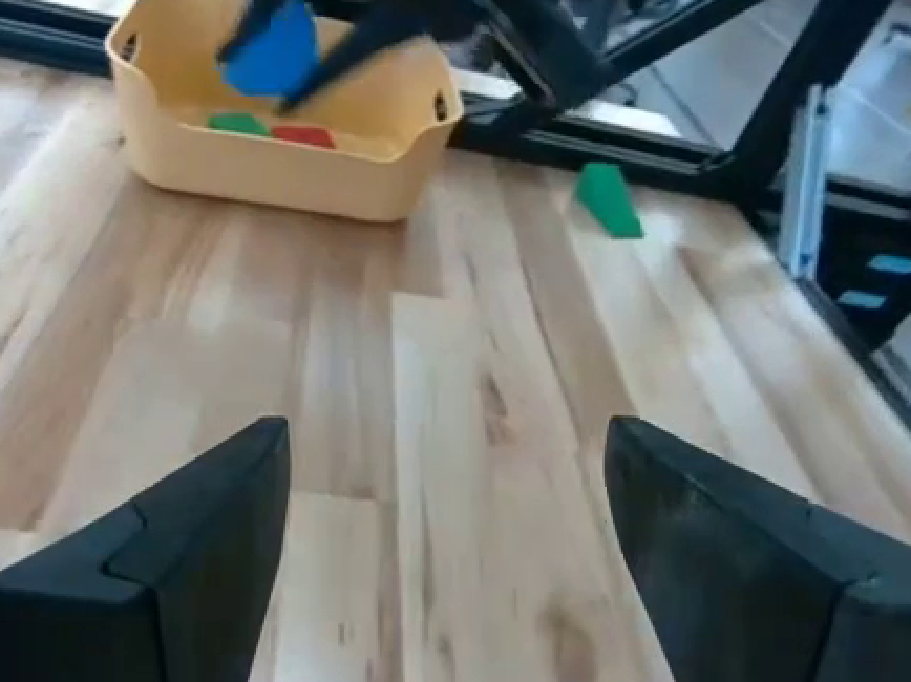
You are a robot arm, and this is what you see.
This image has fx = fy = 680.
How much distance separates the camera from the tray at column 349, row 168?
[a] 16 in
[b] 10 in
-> a
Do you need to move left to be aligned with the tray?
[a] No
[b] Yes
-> b
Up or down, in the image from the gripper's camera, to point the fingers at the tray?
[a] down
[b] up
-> b
